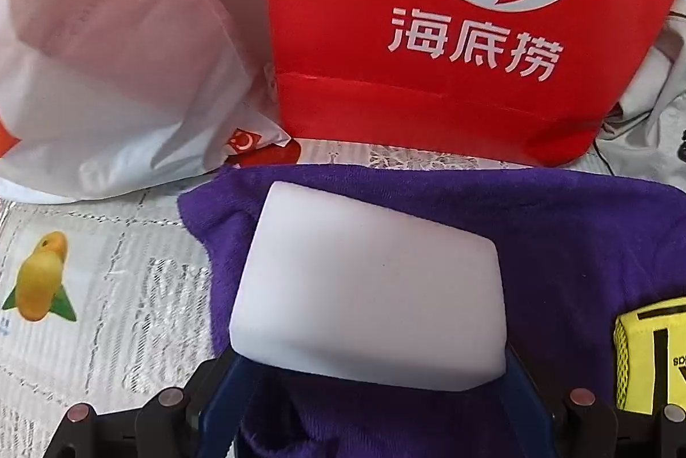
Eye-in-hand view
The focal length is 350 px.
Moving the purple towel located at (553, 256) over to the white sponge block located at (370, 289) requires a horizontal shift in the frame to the left.
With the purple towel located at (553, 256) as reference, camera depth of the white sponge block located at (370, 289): closer.
